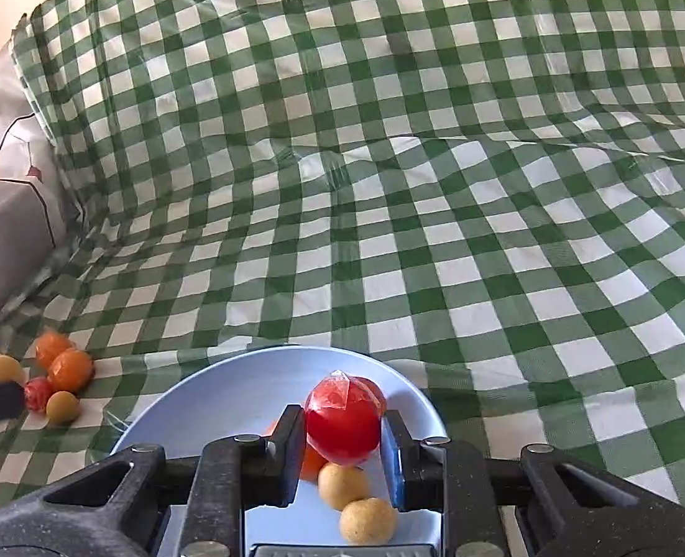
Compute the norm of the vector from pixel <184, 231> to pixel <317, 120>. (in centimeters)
23.0 centimeters.
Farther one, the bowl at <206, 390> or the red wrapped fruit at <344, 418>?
The bowl.
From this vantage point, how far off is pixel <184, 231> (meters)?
0.561 meters.
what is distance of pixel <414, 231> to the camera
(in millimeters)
441 millimeters.
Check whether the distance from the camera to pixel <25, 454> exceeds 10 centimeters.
Yes.
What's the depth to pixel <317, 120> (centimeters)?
60.9 centimeters.
